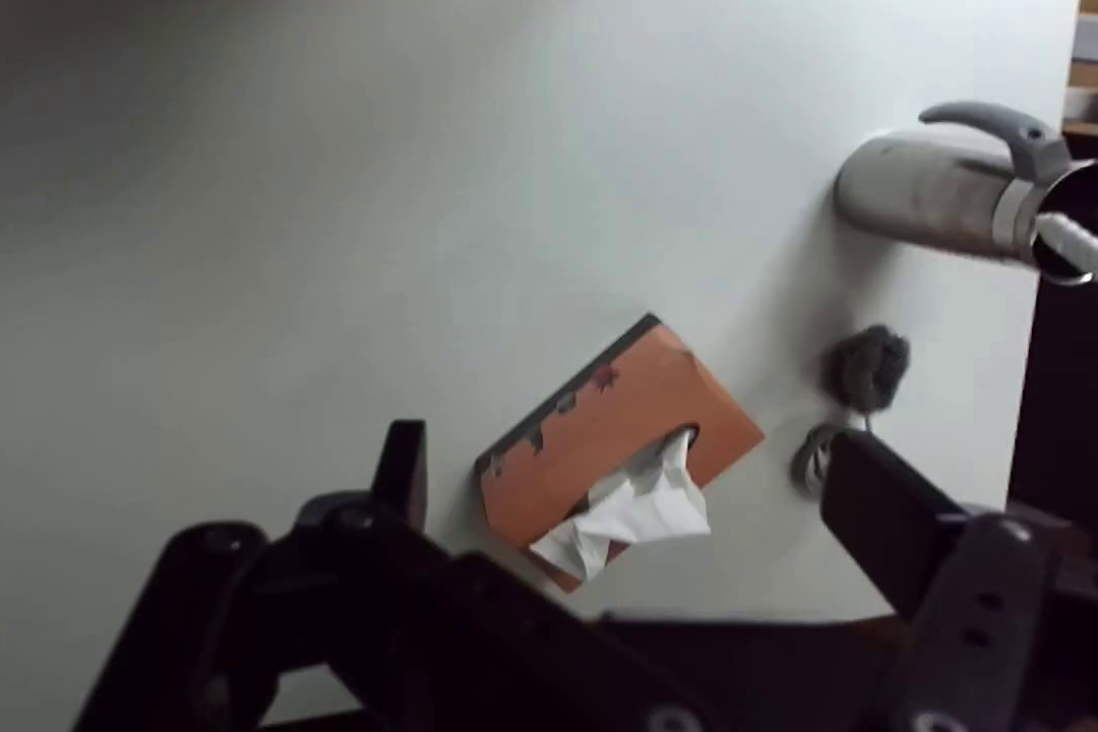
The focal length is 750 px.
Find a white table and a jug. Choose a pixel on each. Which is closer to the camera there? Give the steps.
White table: at (242, 306), depth: about 69.3 cm
Jug: at (933, 193), depth: about 53.2 cm
Comparison: 53.2 < 69.3
Closer to the camera: jug
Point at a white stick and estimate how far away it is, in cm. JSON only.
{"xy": [1091, 258], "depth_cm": 36.7}
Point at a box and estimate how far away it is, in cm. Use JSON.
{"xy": [598, 439], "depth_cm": 64.2}
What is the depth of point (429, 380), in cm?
74.2
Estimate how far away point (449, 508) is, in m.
0.798
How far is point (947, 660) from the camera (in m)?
0.079
